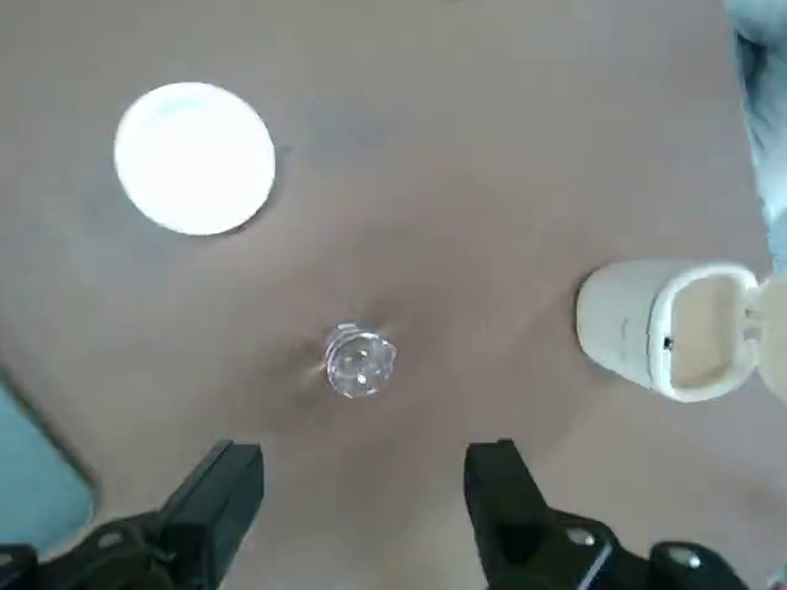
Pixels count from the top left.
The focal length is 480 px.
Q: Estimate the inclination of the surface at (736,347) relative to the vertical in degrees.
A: 39 deg
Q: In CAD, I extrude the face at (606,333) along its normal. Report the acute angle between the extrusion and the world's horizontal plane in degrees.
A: 4 deg
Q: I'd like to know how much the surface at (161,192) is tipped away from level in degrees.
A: 37 deg
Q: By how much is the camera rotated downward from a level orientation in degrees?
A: 71 deg
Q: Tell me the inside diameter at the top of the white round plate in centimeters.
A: 10.8 centimetres
